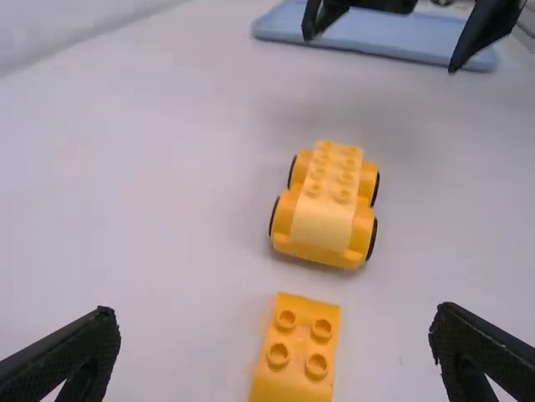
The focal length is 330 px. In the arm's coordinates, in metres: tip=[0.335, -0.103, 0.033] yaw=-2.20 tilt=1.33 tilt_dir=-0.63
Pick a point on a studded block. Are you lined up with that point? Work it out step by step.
Studded block: pixel (297, 353)
Going straight down, the gripper lands at: (277, 389)
Offset right in the image ≈ 0.009 m
Offset up in the image ≈ 0.014 m
Image right, in the arm's axes = (cos(yaw), sin(yaw)) = (cos(-2.20), sin(-2.20)) = (-0.589, -0.808)
Image up, in the arm's axes = (-sin(yaw), cos(yaw)) = (0.808, -0.589)
Move = offset right × image right + offset up × image up = 0.009 × (-0.589, -0.808) + 0.014 × (0.808, -0.589) = (0.006, -0.016) m
Target = tip + move = (0.335, -0.103) + (0.006, -0.016) = (0.341, -0.119) m
Distance to move = √(0.006² + (-0.016)²) = 0.017 m
Lined up (within 0.02 m)? 0.017 < 0.02, so yes
